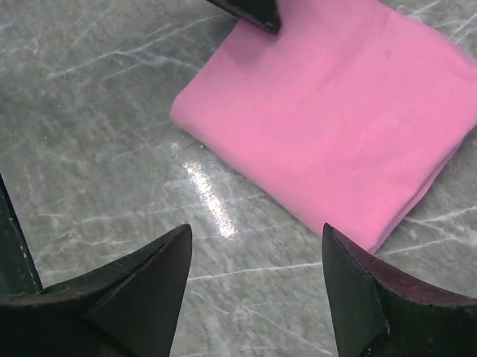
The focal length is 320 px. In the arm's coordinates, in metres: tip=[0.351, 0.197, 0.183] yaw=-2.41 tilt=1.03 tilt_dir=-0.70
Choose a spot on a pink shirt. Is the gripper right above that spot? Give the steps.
Pink shirt: at (342, 122)
Spot straight below the gripper: (302, 236)
Gap right in the picture ~ 0.042 m
Gap up in the picture ~ 0.099 m
Picture right, in the arm's axes = (cos(yaw), sin(yaw)) = (cos(-2.41), sin(-2.41)) = (-0.744, -0.668)
Picture up, in the arm's axes = (-sin(yaw), cos(yaw)) = (0.668, -0.744)
Move = gap right * picture right + gap up * picture up = 0.042 * (-0.744, -0.668) + 0.099 * (0.668, -0.744) = (0.035, -0.102) m
New position = tip + move = (0.351, 0.197) + (0.035, -0.102) = (0.386, 0.095) m
Distance to move = sqrt(0.035**2 + (-0.102)**2) = 0.108 m
Lined up (within 0.02 m)? 0.108 >= 0.02, so no
